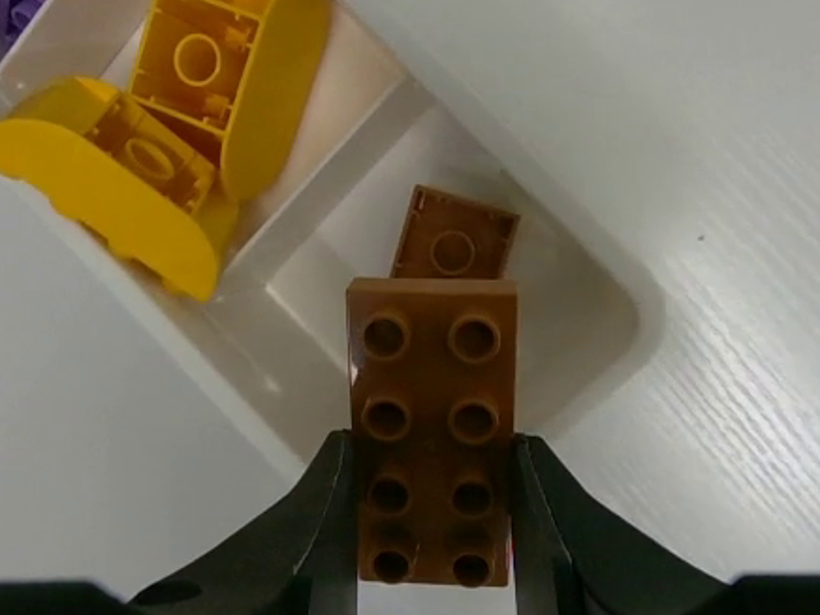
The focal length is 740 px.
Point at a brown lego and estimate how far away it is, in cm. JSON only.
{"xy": [429, 339], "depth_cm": 13.1}
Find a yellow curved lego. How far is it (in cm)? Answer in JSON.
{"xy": [111, 170], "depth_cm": 17.2}
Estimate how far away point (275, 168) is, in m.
0.218
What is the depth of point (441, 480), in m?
0.137
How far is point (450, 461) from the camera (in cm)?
13.6
